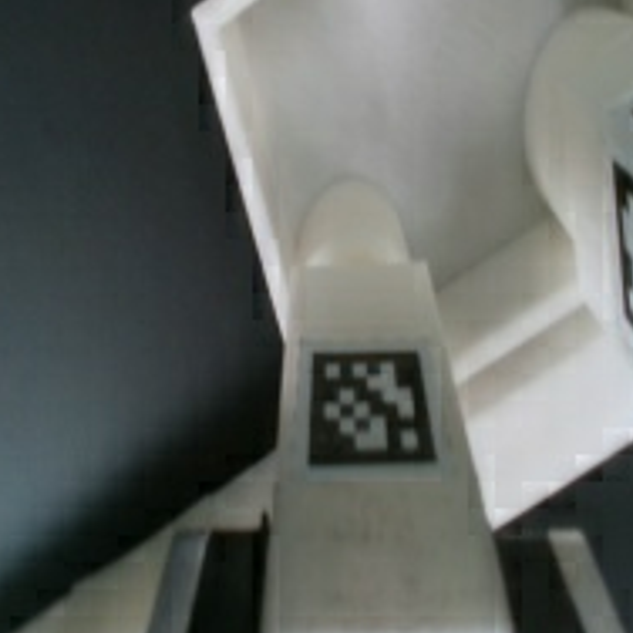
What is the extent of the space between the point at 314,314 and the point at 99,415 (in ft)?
0.325

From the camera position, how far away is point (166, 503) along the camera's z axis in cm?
17.3

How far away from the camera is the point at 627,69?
109mm

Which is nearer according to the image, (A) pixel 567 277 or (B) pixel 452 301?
(A) pixel 567 277

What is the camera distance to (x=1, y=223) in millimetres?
154

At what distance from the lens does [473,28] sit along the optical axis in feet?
0.463

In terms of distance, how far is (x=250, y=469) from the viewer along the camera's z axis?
0.546 ft

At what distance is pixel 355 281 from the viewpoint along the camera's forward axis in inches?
3.94

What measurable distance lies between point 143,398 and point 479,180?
0.351 ft

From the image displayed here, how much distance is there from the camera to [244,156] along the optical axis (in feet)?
0.409

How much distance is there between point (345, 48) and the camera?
14.3 centimetres

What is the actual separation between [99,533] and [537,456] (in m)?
0.134

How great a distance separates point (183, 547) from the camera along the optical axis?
0.268 ft

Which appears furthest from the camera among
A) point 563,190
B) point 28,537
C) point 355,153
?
point 28,537

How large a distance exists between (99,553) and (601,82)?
0.535 ft

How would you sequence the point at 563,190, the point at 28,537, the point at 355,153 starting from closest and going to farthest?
the point at 563,190, the point at 355,153, the point at 28,537

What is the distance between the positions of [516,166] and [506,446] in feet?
0.149

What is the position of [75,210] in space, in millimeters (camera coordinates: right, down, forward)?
(-68, -17, 153)

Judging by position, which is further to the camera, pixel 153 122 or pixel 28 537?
pixel 28 537

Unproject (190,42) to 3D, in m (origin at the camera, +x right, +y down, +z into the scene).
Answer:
(-0.034, -0.041, 0.142)

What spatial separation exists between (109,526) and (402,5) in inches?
5.03

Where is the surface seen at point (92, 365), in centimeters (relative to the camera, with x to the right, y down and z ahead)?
(-6.7, 0.8, 16.3)

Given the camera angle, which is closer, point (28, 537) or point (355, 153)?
point (355, 153)
